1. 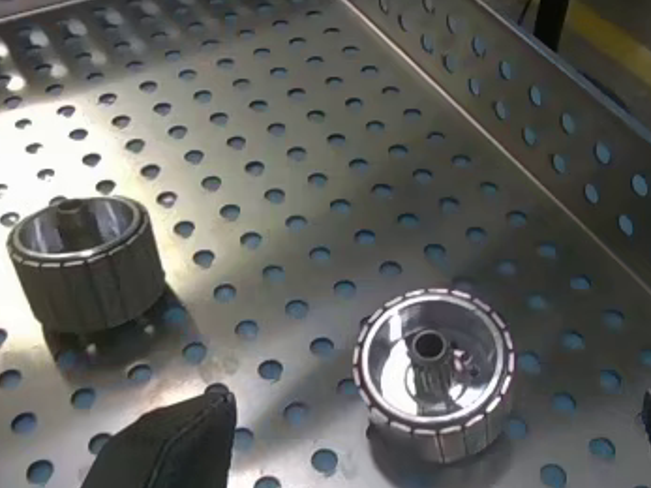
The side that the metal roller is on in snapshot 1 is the left.
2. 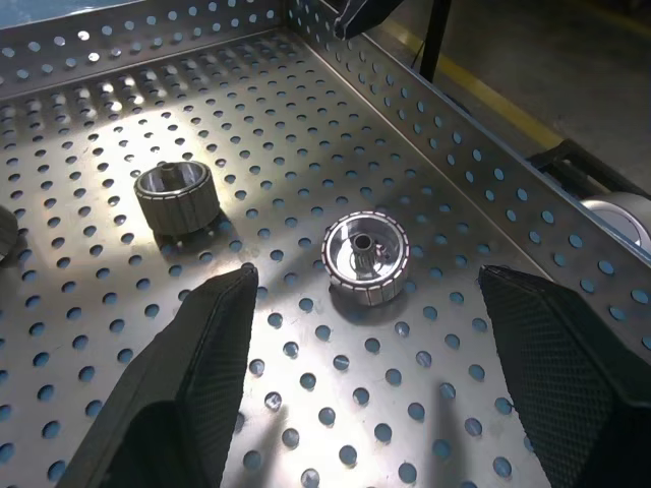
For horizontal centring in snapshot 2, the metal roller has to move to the right.
